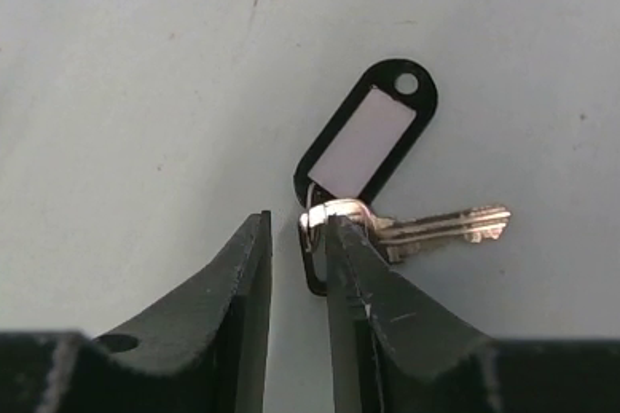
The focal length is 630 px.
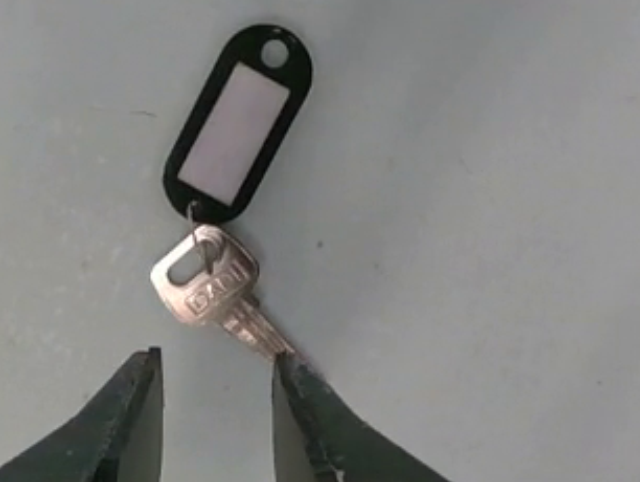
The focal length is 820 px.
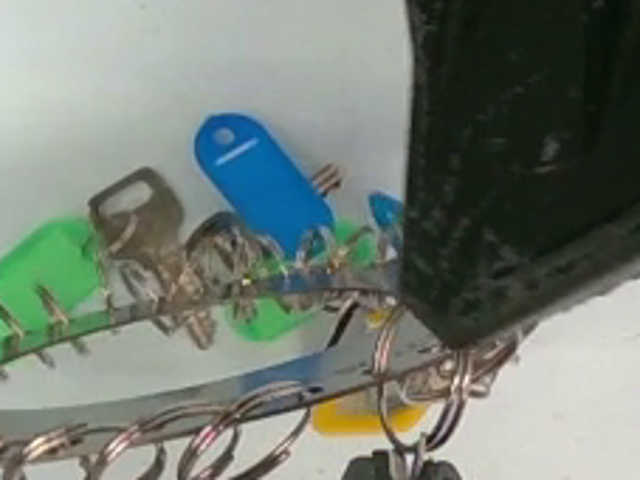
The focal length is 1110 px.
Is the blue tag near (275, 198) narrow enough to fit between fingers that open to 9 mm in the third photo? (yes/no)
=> No
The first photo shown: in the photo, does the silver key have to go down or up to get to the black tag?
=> up
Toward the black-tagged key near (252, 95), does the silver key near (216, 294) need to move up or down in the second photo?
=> up
